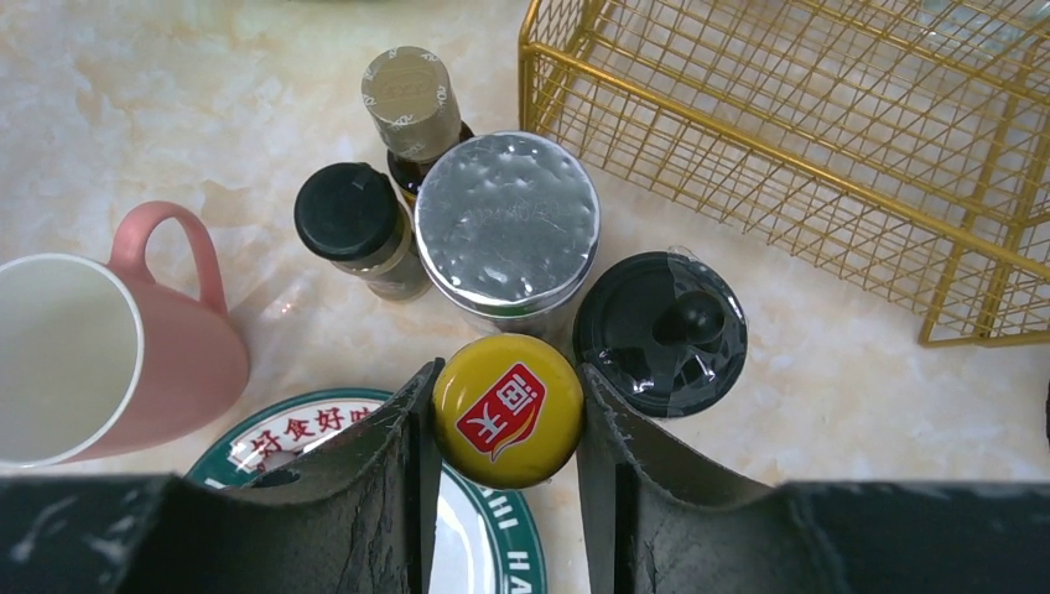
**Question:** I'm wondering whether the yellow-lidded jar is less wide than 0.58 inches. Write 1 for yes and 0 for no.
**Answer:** 0

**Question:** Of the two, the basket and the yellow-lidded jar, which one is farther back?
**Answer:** basket

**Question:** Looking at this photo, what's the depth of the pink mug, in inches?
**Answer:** 11.0

